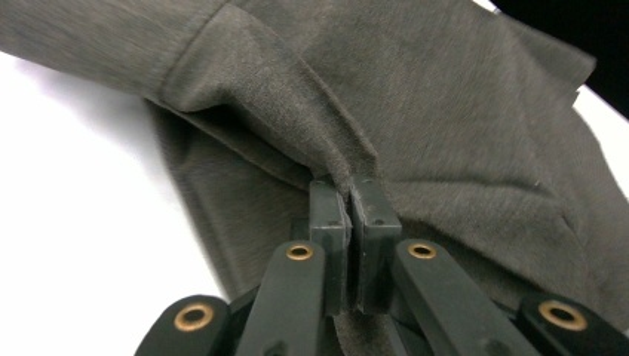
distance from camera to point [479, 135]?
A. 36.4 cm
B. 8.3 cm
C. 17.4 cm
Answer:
C
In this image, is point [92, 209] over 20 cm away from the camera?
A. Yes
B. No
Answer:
B
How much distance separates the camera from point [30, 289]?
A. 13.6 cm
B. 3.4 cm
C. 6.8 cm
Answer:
A
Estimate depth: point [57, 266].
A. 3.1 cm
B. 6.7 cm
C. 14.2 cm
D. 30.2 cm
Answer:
C
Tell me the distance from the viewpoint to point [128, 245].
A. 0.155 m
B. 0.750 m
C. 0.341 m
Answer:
A
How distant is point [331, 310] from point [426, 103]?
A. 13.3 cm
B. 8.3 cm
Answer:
A
